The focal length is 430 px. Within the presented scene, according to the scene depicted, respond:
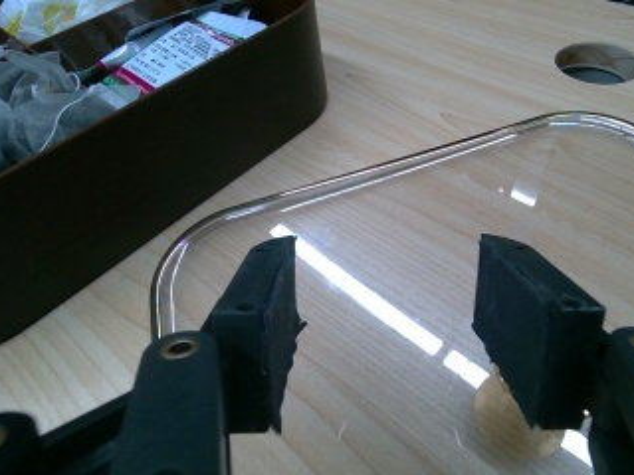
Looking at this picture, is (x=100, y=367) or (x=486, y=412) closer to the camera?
(x=486, y=412)

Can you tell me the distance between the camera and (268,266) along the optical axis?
87 mm

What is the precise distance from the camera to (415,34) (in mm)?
308

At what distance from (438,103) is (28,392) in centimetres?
24.4

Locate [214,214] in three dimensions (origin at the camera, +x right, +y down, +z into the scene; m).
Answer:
(-0.050, -0.011, 0.218)

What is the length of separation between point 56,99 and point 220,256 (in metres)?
0.100

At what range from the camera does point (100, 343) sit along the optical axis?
18.3 centimetres

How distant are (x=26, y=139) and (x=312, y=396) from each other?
16.2 cm

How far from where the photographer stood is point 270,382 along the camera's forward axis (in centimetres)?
7.3

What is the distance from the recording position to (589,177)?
0.200 metres

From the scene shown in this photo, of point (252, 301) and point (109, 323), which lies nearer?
point (252, 301)

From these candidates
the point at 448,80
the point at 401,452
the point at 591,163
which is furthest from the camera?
the point at 448,80

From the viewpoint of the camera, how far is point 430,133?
0.236 meters

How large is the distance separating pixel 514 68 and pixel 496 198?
0.118m

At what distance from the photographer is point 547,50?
272mm

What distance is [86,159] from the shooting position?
0.172 meters

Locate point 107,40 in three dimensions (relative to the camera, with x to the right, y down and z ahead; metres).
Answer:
(-0.128, -0.121, 0.273)

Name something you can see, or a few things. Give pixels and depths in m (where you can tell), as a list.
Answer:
- clear lid [565, 187]
- brown box [129, 179]: 0.189 m
